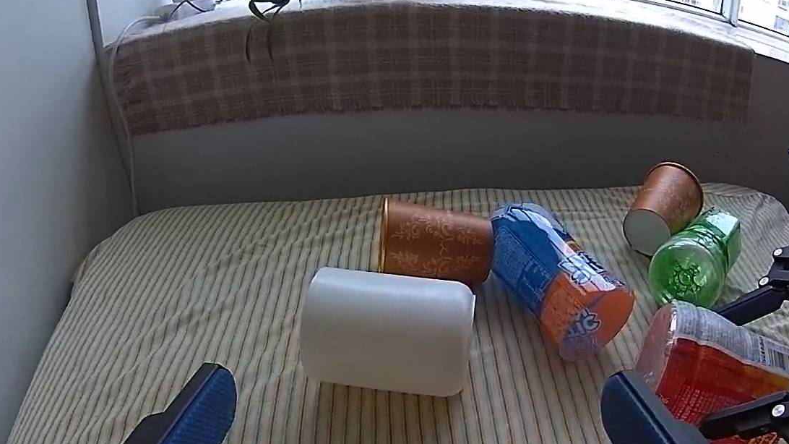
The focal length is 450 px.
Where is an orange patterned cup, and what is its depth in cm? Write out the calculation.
Location: (433, 250)
Endpoints: (380, 234), (492, 255)
Apparent size = sqrt((492 - 380)**2 + (255 - 234)**2) = 114 px
Physical size ~ 8.6 cm
Depth = focal length * physical size / apparent size = 450 * 8.6 / 114 = 33.9 cm
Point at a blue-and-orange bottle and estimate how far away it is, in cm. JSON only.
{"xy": [561, 285], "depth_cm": 28.0}
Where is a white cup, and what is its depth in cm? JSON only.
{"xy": [386, 330], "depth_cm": 24.1}
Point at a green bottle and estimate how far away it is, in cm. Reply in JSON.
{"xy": [695, 260], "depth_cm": 29.3}
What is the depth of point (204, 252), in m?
0.40
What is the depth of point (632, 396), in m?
0.09
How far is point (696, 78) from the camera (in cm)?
51.8
